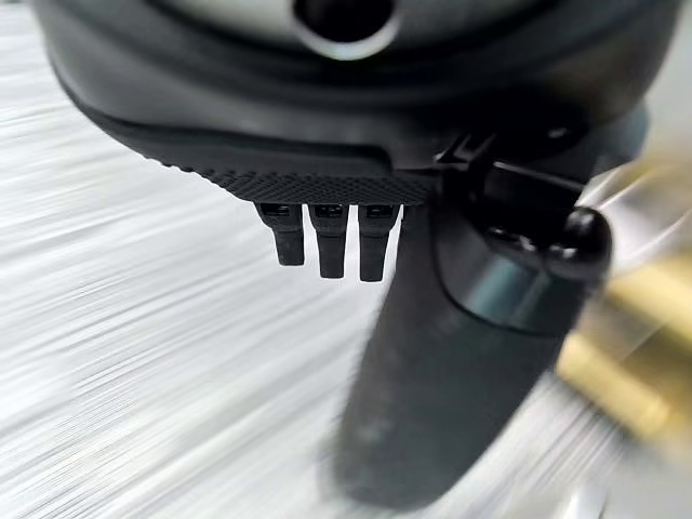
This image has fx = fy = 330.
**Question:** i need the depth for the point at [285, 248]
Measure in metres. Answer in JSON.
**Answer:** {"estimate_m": 0.148}

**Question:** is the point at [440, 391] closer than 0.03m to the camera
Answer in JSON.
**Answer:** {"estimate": false}

